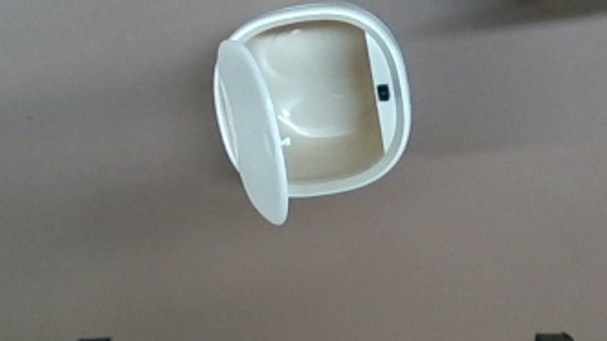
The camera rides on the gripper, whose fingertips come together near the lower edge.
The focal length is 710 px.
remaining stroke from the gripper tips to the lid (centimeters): 32.3
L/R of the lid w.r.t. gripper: left
